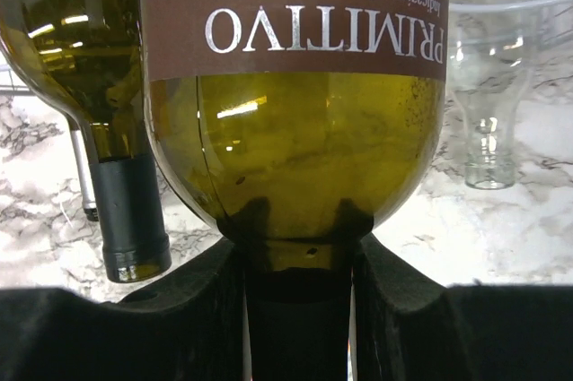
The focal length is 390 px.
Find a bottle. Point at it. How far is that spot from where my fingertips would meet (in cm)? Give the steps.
Where the fingertips would meet: pixel (305, 219), depth: about 14.9 cm
Bottle: pixel (294, 38), depth: about 7.2 cm
Forward = object depth - fingertip depth = 7.2 - 14.9 = -7.7 cm
Right of the fingertips: about 0.1 cm
Down from the fingertips: about -4.3 cm
Total distance = sqrt(forward^2 + right^2 + down^2) = sqrt((-7.7)^2 + 0.1^2 + (-4.3)^2) = 8.8 cm
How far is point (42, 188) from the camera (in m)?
0.36
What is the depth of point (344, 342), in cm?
11.3
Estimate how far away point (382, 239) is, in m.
0.31
